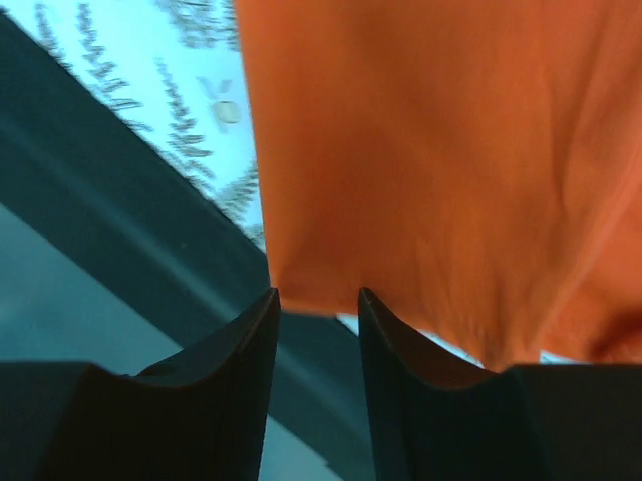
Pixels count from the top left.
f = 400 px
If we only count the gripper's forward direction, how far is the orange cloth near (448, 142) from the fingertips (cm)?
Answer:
1.4 centimeters
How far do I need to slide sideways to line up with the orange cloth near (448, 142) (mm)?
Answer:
38 millimeters to the right
